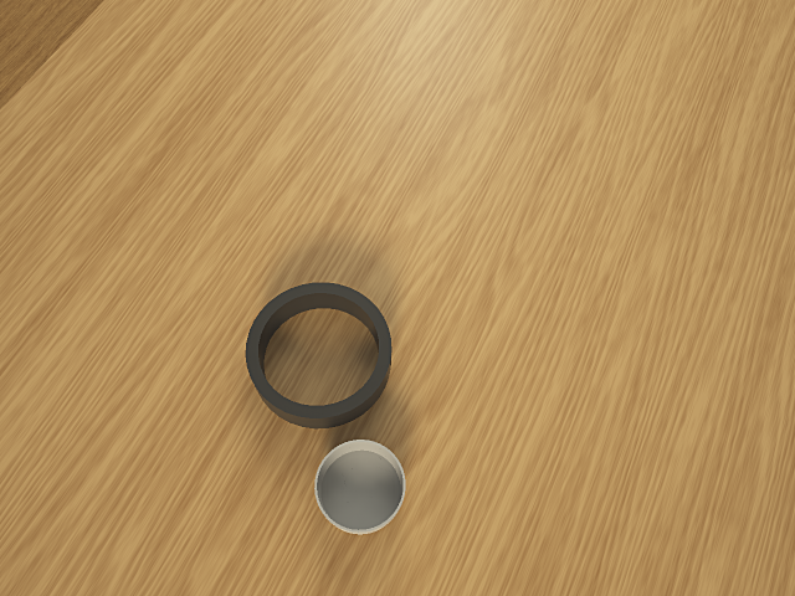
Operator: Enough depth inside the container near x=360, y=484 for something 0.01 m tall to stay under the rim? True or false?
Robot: True.
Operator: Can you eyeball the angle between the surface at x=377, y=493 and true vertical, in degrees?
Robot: 90 degrees.
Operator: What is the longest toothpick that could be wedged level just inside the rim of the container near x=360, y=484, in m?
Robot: 0.05 m.
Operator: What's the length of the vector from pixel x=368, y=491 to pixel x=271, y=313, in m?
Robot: 0.13 m.
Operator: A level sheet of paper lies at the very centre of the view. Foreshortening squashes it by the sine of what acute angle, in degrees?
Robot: 65 degrees.
